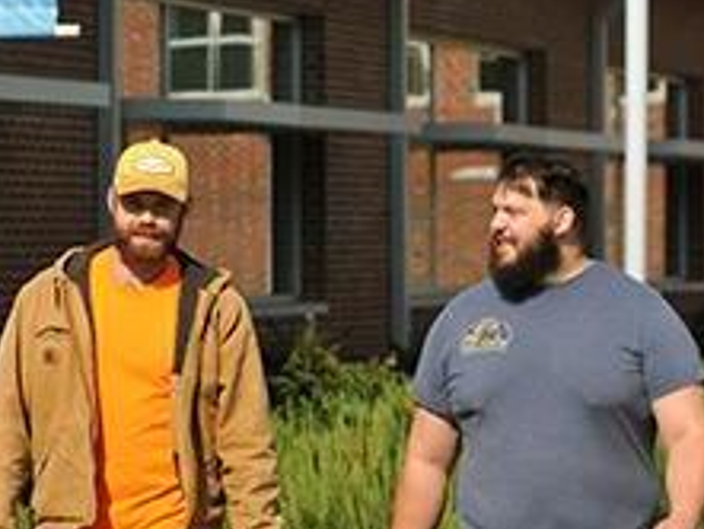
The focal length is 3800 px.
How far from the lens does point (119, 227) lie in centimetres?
961

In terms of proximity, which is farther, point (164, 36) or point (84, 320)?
point (164, 36)

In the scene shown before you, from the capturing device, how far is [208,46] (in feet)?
92.8

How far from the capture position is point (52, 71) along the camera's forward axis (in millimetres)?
24986

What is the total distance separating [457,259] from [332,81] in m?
4.09

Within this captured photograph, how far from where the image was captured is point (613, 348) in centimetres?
936

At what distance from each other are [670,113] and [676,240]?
1.63 meters

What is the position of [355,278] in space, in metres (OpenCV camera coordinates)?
(0.03, 0.12, 30.70)

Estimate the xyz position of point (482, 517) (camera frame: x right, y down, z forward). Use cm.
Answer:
(32, 63, 943)

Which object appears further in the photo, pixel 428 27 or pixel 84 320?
pixel 428 27

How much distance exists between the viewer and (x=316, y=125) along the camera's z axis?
28.4m

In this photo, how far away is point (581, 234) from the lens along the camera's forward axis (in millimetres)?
9543

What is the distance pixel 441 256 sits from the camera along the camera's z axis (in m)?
33.4

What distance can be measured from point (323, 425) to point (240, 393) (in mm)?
13905

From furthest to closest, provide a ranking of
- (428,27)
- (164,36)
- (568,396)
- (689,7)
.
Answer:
1. (689,7)
2. (428,27)
3. (164,36)
4. (568,396)

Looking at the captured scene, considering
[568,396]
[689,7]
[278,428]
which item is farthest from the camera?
[689,7]

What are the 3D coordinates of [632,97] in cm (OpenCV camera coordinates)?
(175, -104, 2385)

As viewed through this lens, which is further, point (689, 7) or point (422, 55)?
point (689, 7)

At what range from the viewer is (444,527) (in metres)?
18.3

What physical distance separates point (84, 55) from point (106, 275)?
16.0 metres

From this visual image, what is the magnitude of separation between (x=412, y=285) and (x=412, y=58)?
203cm

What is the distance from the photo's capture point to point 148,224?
9.49 meters

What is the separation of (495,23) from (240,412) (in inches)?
980
